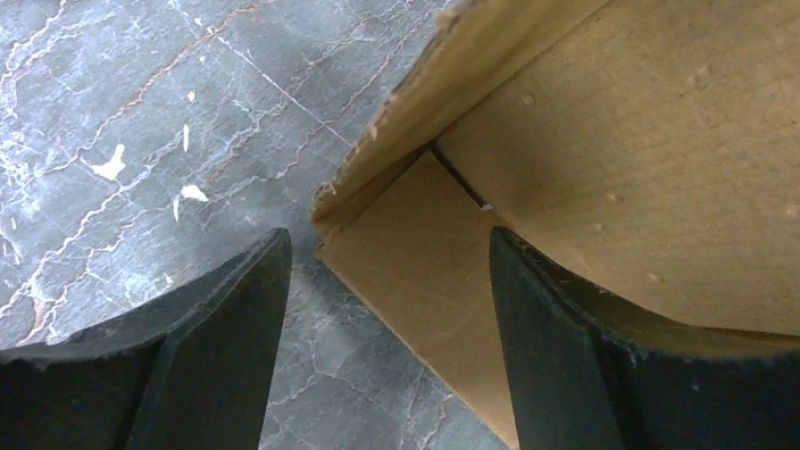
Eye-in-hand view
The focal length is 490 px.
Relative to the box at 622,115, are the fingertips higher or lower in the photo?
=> lower
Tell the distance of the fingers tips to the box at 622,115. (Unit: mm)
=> roughly 77 millimetres
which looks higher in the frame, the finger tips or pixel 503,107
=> pixel 503,107
